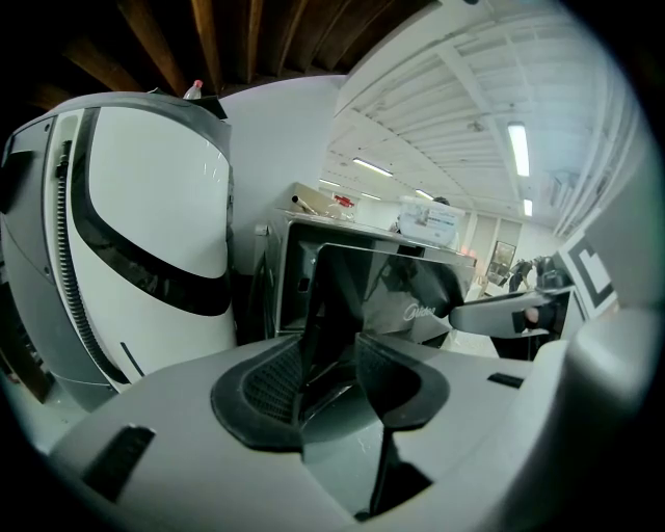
Operator: Guess how far point (242, 197) is from the lens. A rough figure will do. Say it as you would aloud.
Robot: Forty-eight inches
Operator: Hey, which is nearer the camera, point (391, 165) or the panel at pixel (348, 302)?
Robot: The panel at pixel (348, 302)
Operator: Check whether the distance from the camera to point (424, 357) exceeds 1 inch.
Robot: Yes
Operator: Give me the depth of point (415, 270). A rough figure will do. Say it as you would aloud.
Robot: Five inches
